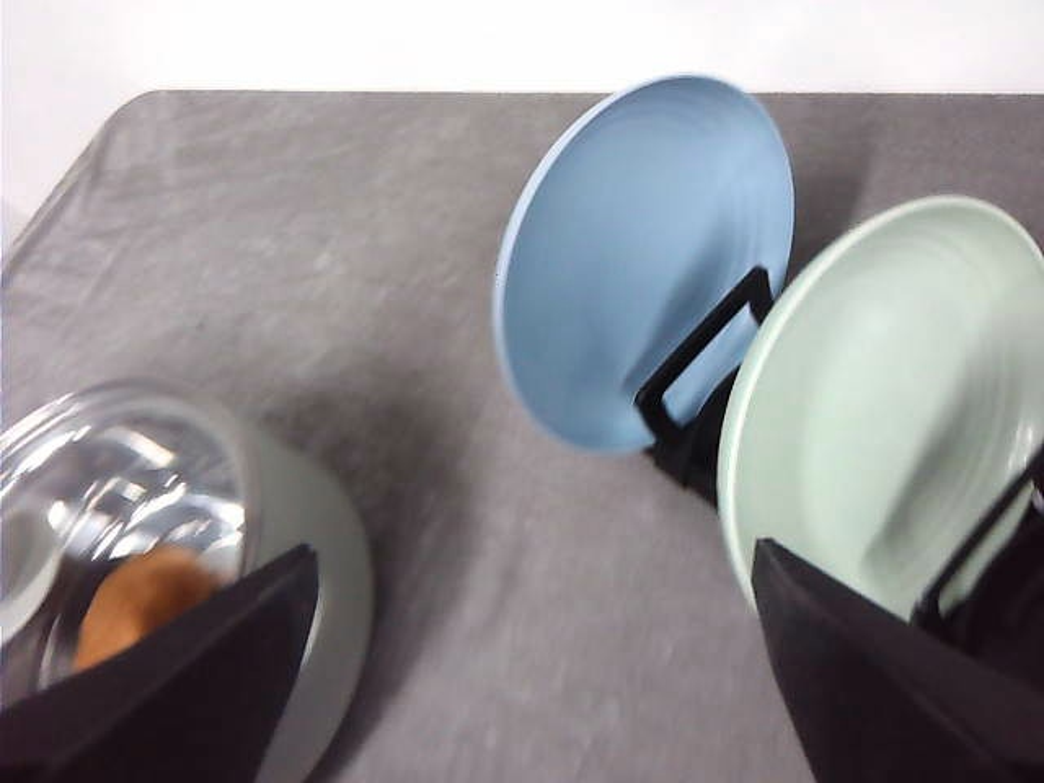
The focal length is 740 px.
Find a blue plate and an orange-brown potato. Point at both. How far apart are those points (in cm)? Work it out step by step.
Blue plate: pixel (661, 196), depth ~ 39.2 cm
Orange-brown potato: pixel (160, 583), depth ~ 41.7 cm
Offset in the image plane ~ 34.8 cm
Depth offset = 41.7 - 39.2 = 2.5 cm
Total distance = sqrt(offset in the image plane**2 + depth offset**2) = sqrt(34.8**2 + 2.5**2) = 34.9 cm
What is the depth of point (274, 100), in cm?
79.9
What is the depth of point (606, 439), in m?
0.423
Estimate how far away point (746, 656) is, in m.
0.391
